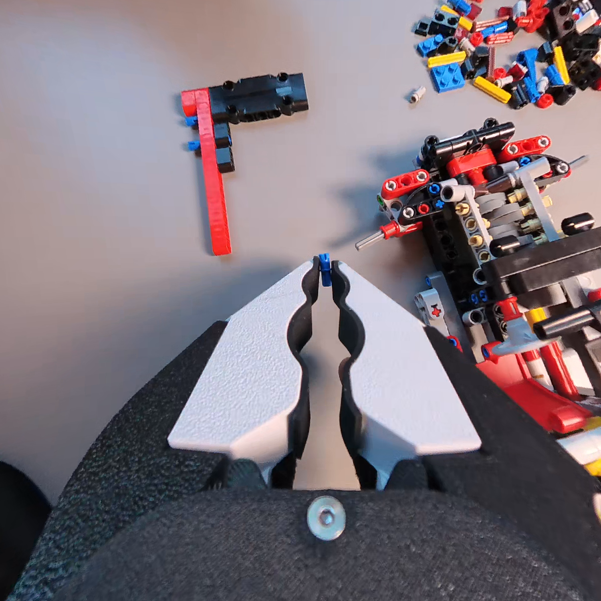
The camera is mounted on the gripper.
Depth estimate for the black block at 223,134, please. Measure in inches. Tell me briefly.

Around 7.3 in.

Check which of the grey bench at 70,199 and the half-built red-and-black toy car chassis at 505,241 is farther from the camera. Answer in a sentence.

The grey bench lies farther out.

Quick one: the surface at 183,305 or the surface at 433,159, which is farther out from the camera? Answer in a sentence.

The surface at 183,305 is more distant.

